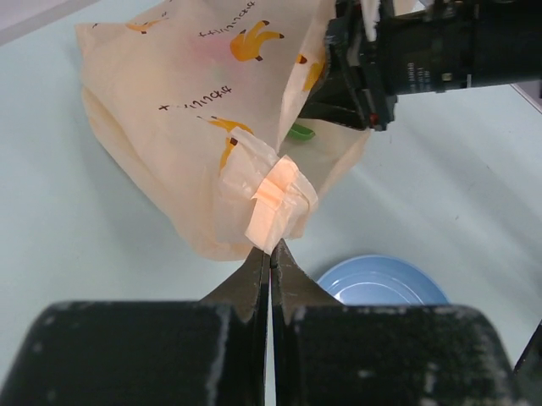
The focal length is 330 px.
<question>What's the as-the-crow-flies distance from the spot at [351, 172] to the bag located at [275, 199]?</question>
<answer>approx 12.5 inches</answer>
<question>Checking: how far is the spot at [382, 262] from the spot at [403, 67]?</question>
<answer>Roughly 9.0 inches in a straight line.</answer>
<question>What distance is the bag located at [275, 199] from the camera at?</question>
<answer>Around 5.2 inches.</answer>
